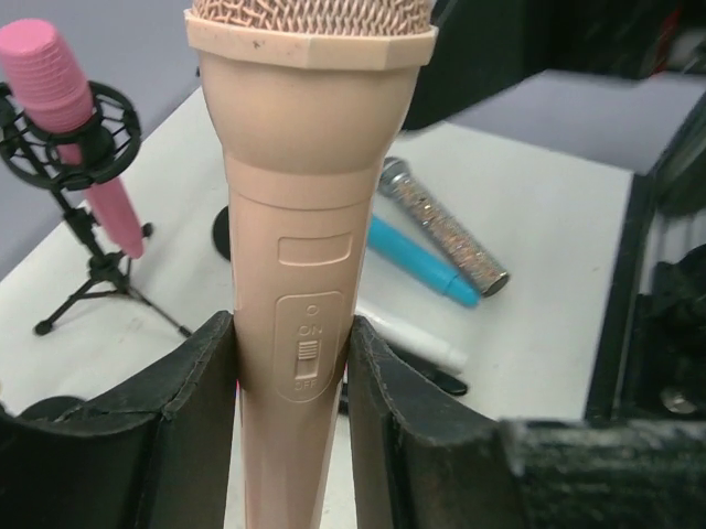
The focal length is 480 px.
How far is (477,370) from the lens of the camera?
1.747ft

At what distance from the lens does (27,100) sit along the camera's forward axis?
27.9cm

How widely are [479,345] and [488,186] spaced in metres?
0.251

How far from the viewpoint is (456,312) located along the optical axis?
57.5 cm

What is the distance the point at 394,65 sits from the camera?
8.0 cm

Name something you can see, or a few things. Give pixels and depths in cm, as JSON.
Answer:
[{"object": "switch", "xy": [307, 354], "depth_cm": 11.8}, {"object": "peach microphone", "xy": [305, 198], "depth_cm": 9.4}]

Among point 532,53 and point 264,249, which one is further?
point 532,53

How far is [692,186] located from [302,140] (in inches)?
3.00

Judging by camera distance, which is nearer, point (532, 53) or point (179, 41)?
point (532, 53)

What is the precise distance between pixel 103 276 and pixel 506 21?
497 millimetres

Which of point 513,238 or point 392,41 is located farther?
point 513,238

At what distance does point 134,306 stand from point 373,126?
56.1cm

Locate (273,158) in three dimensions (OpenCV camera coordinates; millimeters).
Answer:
(-15, -20, 88)

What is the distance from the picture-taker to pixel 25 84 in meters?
0.271

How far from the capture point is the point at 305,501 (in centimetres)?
15.2

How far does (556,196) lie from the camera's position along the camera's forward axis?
683mm

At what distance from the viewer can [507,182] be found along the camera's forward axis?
0.699 meters

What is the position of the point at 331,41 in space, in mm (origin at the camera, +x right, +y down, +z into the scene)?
(-3, -34, 73)
